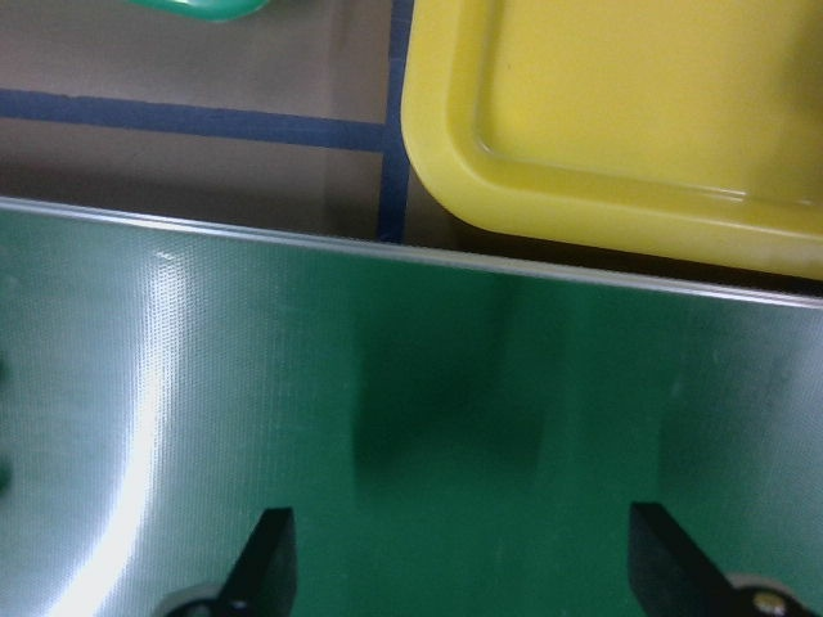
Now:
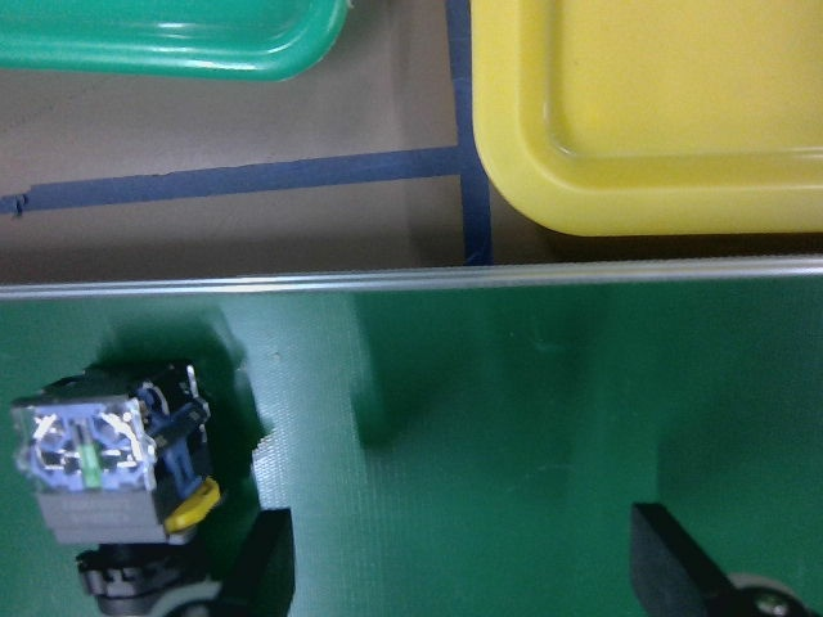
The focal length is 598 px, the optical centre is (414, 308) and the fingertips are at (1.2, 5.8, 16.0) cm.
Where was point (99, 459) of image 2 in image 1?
out of view
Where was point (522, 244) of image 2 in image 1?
[432, 230]
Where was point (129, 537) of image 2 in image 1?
out of view
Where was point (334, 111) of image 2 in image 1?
[266, 66]
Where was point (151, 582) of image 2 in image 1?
out of view
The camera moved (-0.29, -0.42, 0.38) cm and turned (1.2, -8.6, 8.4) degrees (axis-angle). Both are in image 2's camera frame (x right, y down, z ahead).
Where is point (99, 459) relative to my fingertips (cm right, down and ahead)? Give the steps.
Same point in image 1: out of view, so can't triangulate
Estimated depth ≈ 15.0 cm
Right of the camera = (x - centre x) · depth / focal length = (99 - 414) · 15.0 / 598 = -7.9 cm
Down from the camera = (y - centre y) · depth / focal length = (459 - 308) · 15.0 / 598 = 3.8 cm
From the fingertips = (right, down, depth) - fingertips = (-7.9, 3.8, 15.0) - (1.2, 5.8, 16.0) = (-9.1, -2.0, -1.0) cm
If I closed now, would that point be between the fingertips? no
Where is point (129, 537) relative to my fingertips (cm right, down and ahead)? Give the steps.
Same point in image 1: out of view, so can't triangulate
Estimated depth ≈ 15.3 cm
Right of the camera = (x - centre x) · depth / focal length = (129 - 414) · 15.3 / 598 = -7.3 cm
Down from the camera = (y - centre y) · depth / focal length = (537 - 308) · 15.3 / 598 = 5.9 cm
From the fingertips = (right, down, depth) - fingertips = (-7.3, 5.9, 15.3) - (1.2, 5.8, 16.0) = (-8.5, 0.1, -0.7) cm
If I closed now, would that point be between the fingertips? no
